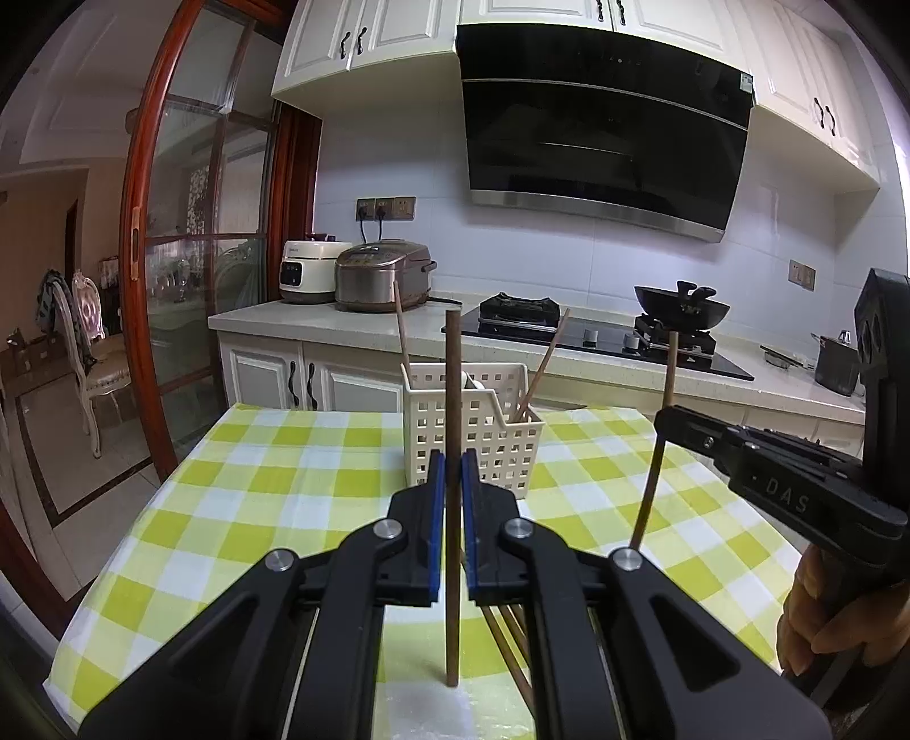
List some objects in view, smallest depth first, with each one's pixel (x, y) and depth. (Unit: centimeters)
- white plastic basket: [506, 451]; 36.6 cm
- dark cooking pot: [689, 308]; 72.5 cm
- black gas stove: [503, 316]; 91.3 cm
- silver rice cooker: [367, 274]; 95.0 cm
- silver rice cooker: [307, 274]; 106.8 cm

